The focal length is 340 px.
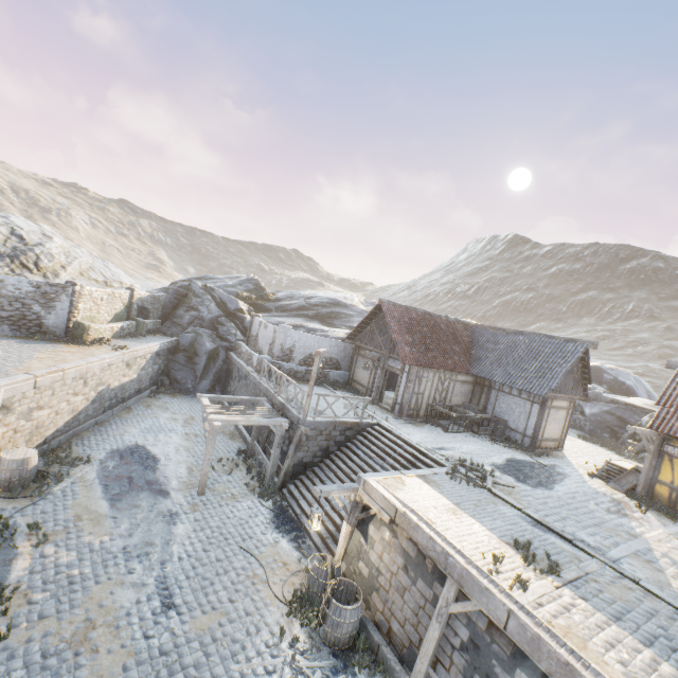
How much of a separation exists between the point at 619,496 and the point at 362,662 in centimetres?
1223

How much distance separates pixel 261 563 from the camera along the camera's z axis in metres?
10.3

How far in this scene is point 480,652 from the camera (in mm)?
6656

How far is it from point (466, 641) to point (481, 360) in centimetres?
1540

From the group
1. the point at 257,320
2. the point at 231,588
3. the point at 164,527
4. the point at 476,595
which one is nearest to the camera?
the point at 476,595

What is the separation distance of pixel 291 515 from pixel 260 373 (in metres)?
9.16

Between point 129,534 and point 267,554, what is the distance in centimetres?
423

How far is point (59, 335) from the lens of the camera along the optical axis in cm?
1812

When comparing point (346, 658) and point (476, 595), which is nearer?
point (476, 595)

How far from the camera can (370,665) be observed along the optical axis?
25.8 feet

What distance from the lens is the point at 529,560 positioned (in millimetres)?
7828

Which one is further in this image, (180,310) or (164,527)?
(180,310)

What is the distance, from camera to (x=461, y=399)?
20.1 metres

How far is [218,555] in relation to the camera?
10312mm

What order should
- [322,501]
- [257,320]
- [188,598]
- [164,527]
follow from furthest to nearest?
[257,320]
[322,501]
[164,527]
[188,598]

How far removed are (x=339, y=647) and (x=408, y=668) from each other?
166 cm

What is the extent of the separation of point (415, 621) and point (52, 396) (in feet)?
48.4

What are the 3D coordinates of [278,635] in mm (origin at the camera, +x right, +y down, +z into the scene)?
(-1488, 7233, 8281)

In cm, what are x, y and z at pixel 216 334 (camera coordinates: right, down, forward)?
(-959, -37, 2658)

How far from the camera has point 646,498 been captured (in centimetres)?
1342

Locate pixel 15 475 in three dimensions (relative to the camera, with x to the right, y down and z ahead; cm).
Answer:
(-1046, 440, 1095)

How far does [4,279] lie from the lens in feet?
54.0

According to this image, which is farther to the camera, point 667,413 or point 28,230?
point 28,230
